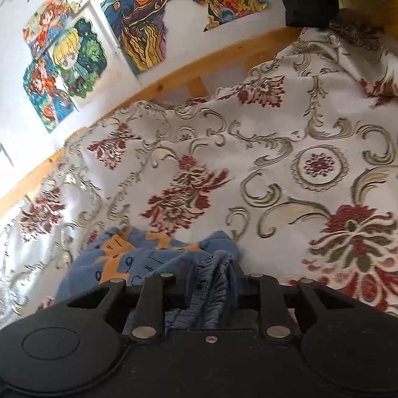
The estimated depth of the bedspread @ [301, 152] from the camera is 26.9cm.
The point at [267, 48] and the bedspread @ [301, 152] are 50.6cm apart.
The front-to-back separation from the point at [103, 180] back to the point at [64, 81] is 27.7cm.
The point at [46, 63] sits 75.7cm from the camera.
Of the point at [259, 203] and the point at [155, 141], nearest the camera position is the point at [259, 203].
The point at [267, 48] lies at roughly 56.6cm from the camera.
